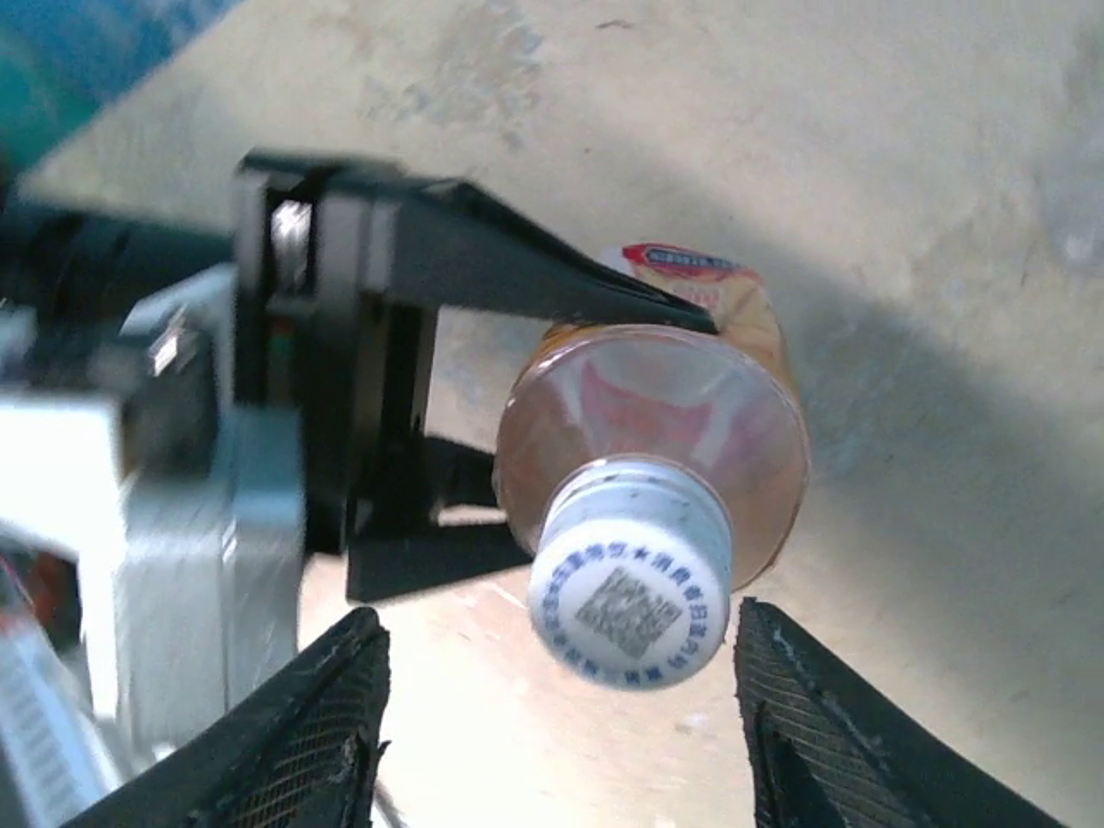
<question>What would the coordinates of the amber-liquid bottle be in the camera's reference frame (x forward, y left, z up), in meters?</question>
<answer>(0.109, -0.016, -0.009)</answer>
